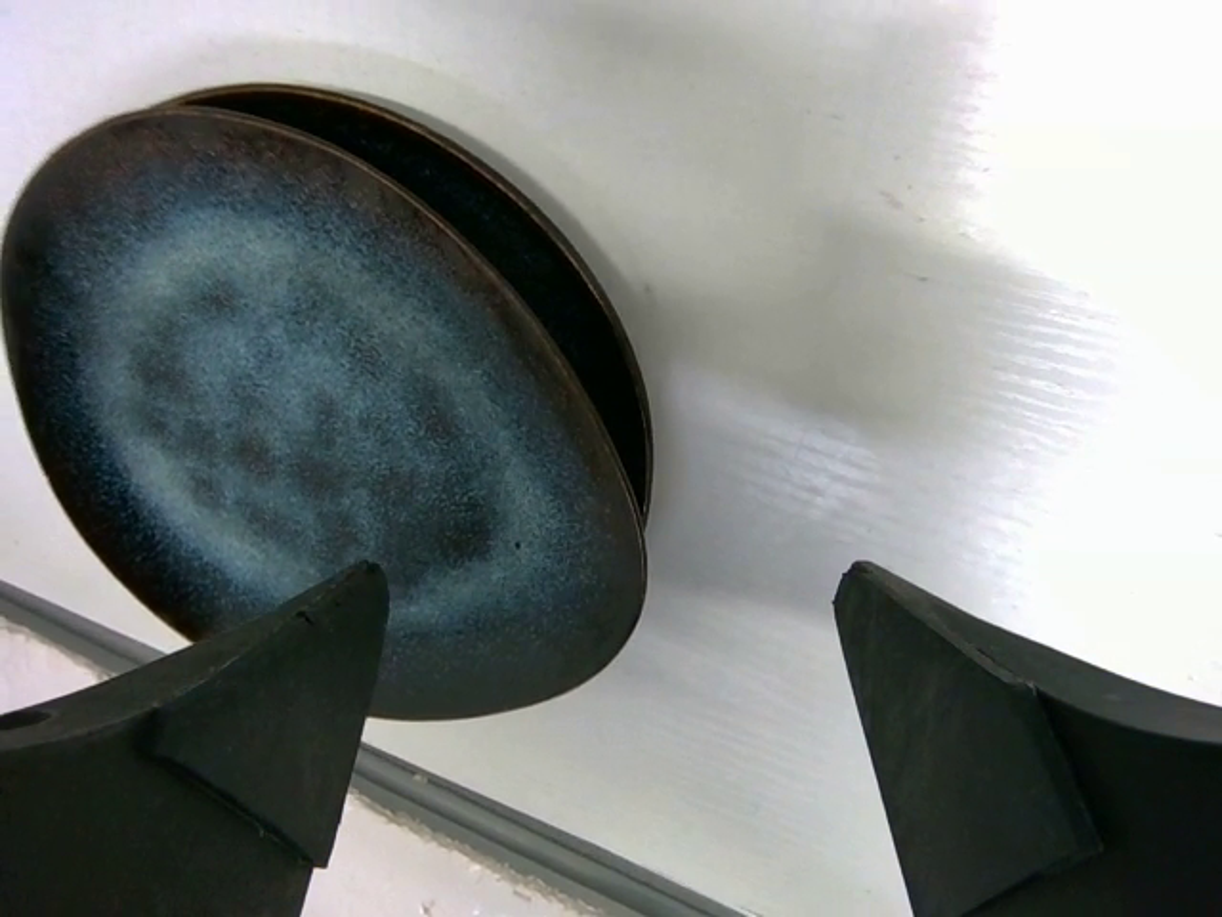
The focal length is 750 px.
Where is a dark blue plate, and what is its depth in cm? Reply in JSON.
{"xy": [277, 381], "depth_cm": 20.2}
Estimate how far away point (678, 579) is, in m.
0.211
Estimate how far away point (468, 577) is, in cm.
20.7
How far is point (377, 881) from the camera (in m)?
0.311
